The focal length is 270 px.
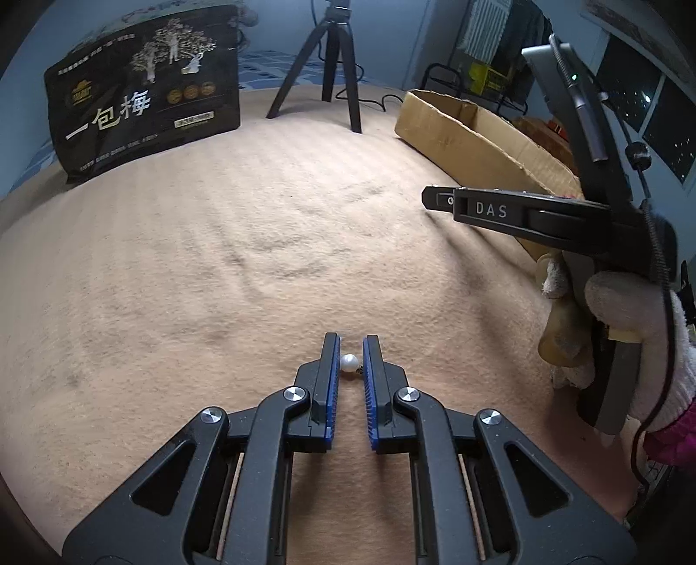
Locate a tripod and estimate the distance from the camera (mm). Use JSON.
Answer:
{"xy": [331, 64], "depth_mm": 311}

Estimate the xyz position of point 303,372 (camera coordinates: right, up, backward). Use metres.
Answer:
(-0.017, -0.037, -0.096)

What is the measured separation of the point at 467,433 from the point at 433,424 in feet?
0.043

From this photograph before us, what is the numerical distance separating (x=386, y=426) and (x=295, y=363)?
0.198 feet

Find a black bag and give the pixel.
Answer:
(144, 104)

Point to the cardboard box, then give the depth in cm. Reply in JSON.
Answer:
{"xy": [474, 139], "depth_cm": 20.7}

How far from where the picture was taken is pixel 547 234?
8.8cm

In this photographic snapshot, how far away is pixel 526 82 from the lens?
156.6 centimetres

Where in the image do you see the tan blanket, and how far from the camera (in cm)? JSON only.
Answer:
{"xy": [183, 270], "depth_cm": 13.8}

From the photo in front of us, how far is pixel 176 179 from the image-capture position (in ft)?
0.623

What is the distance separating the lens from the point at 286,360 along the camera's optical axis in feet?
0.391

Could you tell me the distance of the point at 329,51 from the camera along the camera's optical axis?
0.287 meters

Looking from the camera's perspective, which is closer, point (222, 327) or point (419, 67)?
point (222, 327)

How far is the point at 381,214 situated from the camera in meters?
0.199

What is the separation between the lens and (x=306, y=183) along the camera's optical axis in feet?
0.683

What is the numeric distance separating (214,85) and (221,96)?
0.057 feet

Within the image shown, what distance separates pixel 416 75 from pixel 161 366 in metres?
2.443

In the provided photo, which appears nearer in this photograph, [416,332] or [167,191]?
[416,332]

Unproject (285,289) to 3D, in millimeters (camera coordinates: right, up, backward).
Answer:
(-35, -9, -144)

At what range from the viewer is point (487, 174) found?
0.708 feet

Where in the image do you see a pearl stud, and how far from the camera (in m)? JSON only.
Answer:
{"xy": [349, 362], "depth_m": 0.119}
